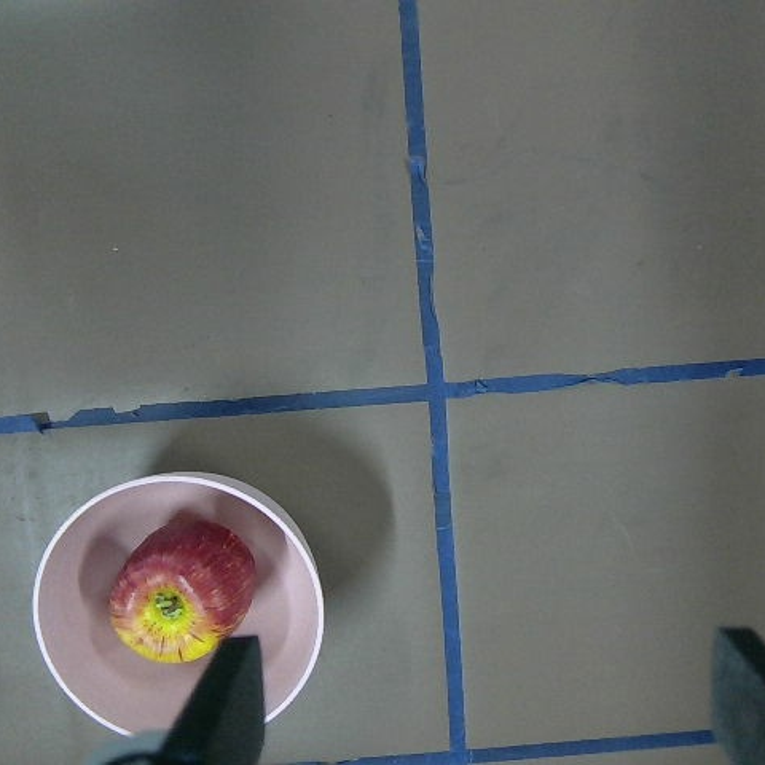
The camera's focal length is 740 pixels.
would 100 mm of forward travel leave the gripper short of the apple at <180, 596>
Yes.
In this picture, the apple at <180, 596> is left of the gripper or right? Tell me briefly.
Left, judging by the image.
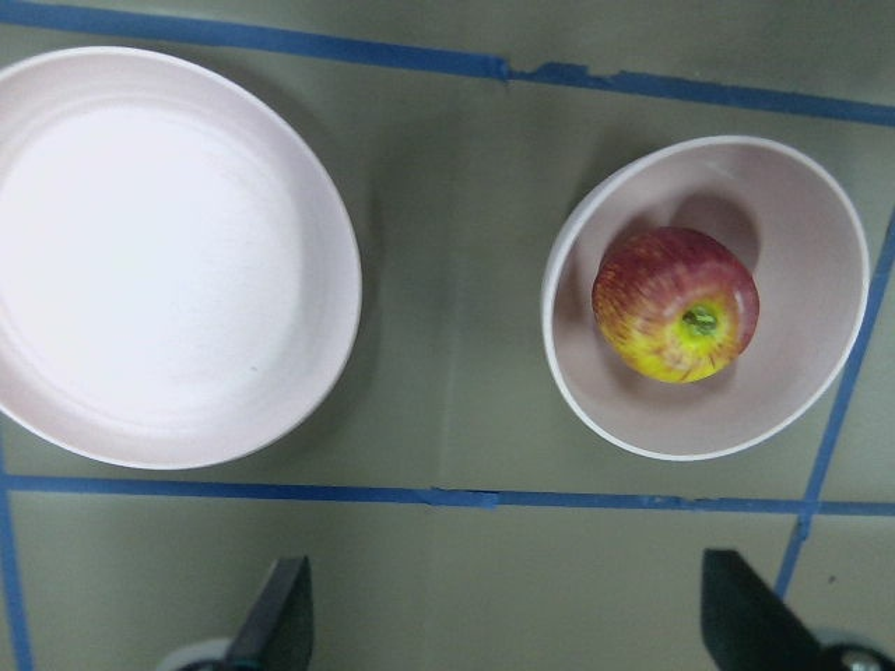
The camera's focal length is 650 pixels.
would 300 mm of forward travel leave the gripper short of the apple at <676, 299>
No.
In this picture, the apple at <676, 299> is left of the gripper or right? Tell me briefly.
Right, judging by the image.
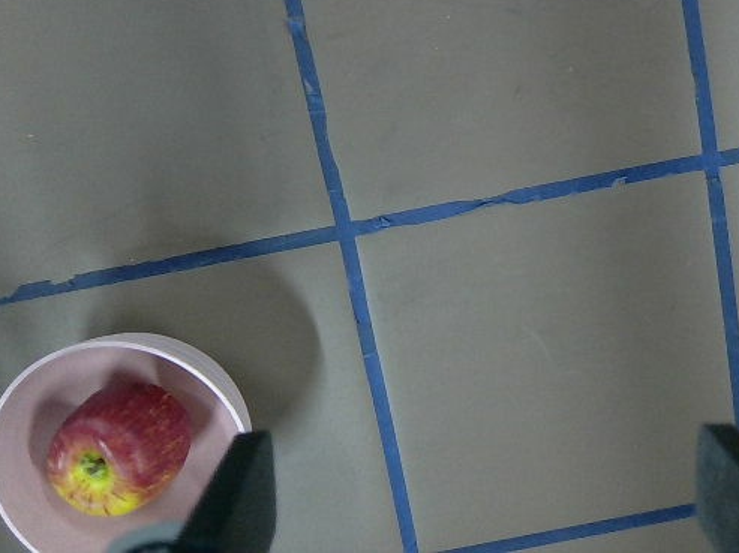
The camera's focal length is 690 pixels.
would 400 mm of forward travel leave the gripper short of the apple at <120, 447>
No.
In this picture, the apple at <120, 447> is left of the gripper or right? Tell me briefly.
Left, judging by the image.
